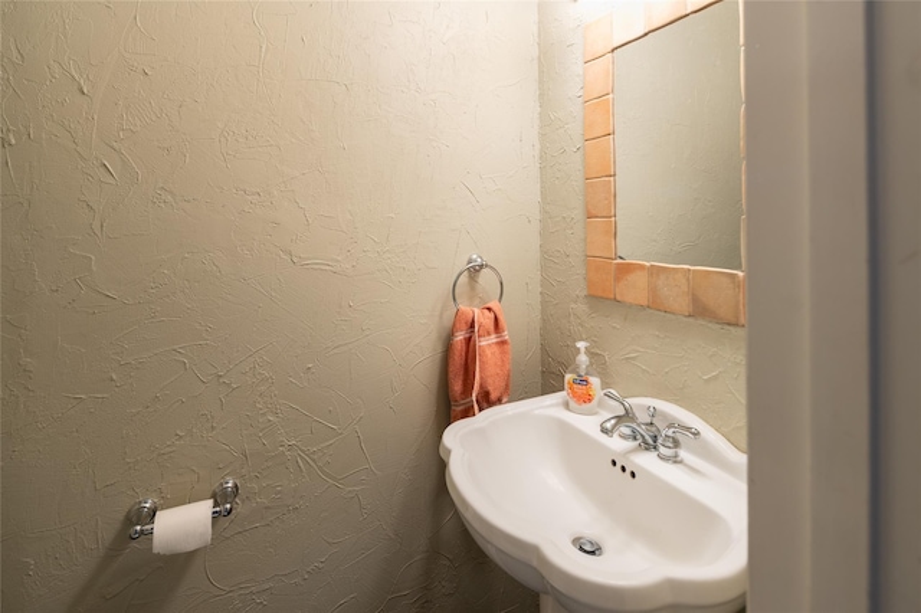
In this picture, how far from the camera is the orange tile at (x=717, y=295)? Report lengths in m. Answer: 0.99 meters
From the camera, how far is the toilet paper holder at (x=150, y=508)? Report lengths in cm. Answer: 104 centimeters
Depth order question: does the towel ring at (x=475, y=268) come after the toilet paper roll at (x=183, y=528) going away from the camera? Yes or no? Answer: yes
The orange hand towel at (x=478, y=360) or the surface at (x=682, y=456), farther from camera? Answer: the orange hand towel at (x=478, y=360)
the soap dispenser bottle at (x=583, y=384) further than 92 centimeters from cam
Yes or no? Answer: yes
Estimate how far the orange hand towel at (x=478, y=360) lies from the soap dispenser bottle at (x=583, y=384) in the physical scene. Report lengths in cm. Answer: 26 centimeters
